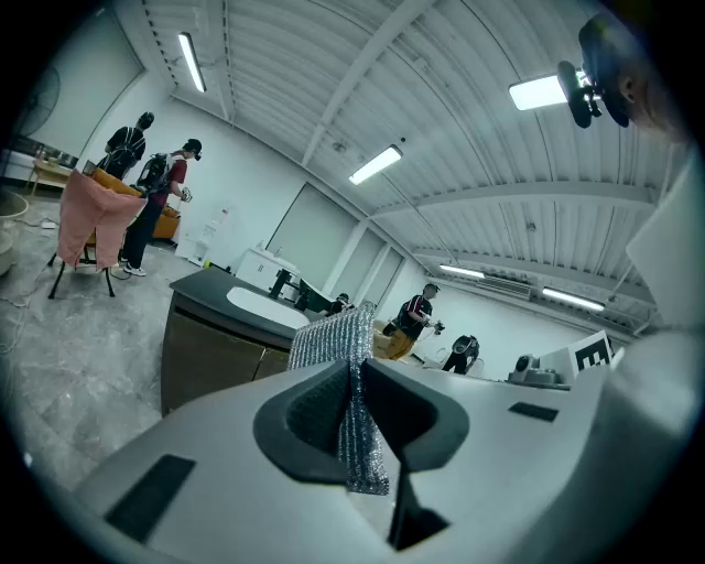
**Checking: how far is the point at column 458, row 334 from my camera right now? Roughly is fine.**
3.8 m

**What's the depth of the point at column 212, row 187 in this frame? Roughly is fine.**
2.3 m

**Depth to the point at column 209, row 343, please. Roughly is fine.**
0.5 m

